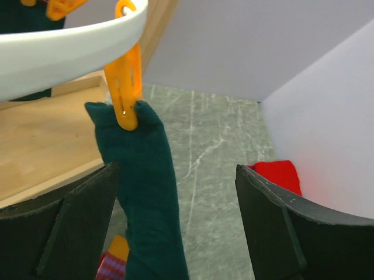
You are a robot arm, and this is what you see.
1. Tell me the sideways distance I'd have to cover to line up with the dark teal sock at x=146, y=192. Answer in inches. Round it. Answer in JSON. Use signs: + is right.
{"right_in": -1}
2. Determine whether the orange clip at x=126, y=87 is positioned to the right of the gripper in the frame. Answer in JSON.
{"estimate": false}
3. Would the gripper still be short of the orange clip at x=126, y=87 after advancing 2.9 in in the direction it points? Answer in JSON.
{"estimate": false}
